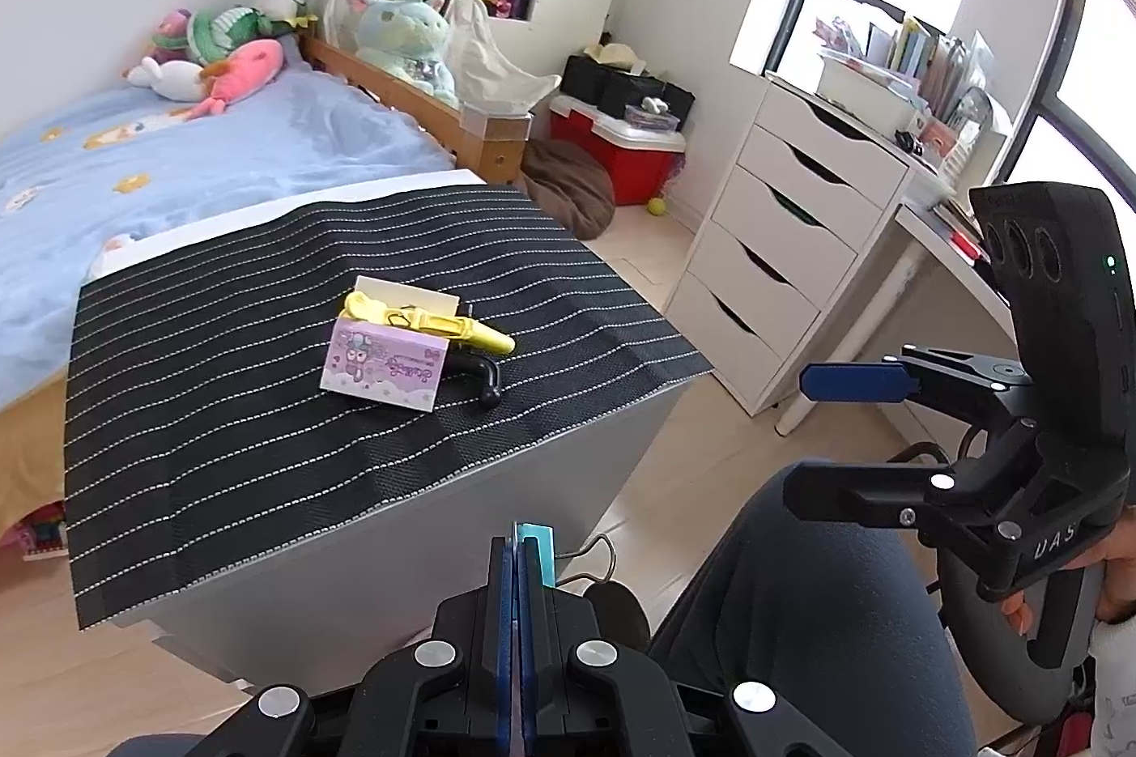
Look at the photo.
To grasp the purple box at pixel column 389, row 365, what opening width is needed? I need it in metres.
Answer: 0.041 m
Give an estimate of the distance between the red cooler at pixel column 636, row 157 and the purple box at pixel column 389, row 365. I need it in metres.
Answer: 1.529 m
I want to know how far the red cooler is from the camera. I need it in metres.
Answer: 1.424 m
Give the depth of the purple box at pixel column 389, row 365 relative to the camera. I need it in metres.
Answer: 0.260 m
